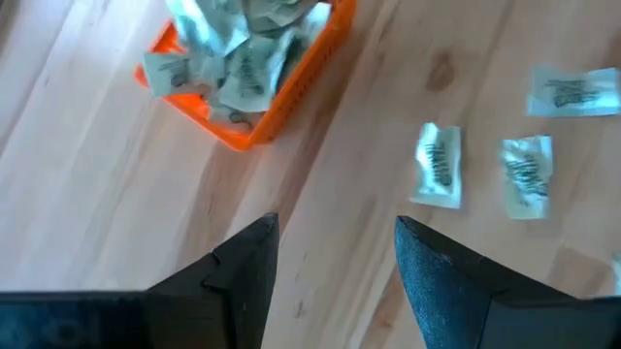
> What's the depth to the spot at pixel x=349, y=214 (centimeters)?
The depth is 24.5 centimeters.
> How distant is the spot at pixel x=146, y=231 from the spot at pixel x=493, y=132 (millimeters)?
I'd say 299 millimeters.
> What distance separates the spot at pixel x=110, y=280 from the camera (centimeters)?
Estimated at 28.2 centimeters.
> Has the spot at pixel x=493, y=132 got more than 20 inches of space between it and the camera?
no
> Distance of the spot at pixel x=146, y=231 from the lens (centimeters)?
Somewhere near 28.0 centimeters.
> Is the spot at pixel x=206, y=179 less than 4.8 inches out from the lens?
no
